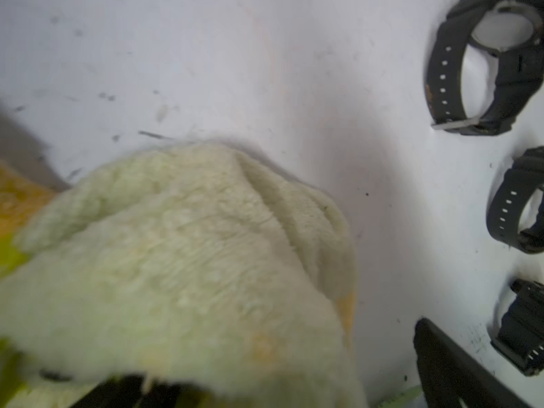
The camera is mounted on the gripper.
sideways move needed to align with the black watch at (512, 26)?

right 12 centimeters

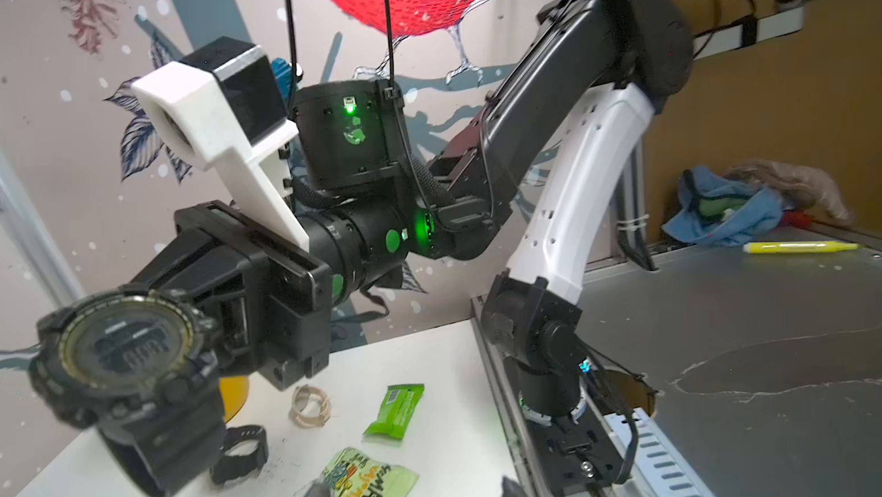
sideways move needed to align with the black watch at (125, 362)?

left 10 centimeters

